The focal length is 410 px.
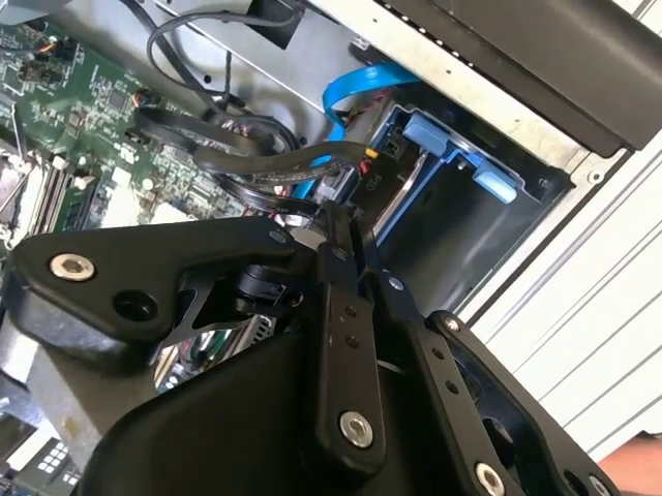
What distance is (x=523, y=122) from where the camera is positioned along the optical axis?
13.4 centimetres

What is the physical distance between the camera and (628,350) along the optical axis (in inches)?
13.12

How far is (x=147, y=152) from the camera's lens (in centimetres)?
31.4

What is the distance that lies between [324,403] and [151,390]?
0.030 m

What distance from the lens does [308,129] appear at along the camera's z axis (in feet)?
0.986

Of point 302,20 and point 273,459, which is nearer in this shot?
point 273,459

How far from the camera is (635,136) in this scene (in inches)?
5.12

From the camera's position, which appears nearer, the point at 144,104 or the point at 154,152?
the point at 144,104

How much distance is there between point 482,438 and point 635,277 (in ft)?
1.025

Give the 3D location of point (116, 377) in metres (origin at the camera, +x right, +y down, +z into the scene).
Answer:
(-0.036, 0.022, 0.068)

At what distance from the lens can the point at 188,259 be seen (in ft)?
0.286

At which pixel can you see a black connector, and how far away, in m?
(375, 187), 0.167 m

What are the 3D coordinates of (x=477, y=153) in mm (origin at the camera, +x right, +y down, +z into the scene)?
(57, -36, 158)

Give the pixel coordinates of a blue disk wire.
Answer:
(361, 88)

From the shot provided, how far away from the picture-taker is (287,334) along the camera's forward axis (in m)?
0.091

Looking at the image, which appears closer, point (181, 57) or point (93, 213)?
point (181, 57)

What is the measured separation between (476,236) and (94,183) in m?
0.291

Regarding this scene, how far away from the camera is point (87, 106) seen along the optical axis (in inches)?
12.08

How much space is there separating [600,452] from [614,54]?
0.397 meters
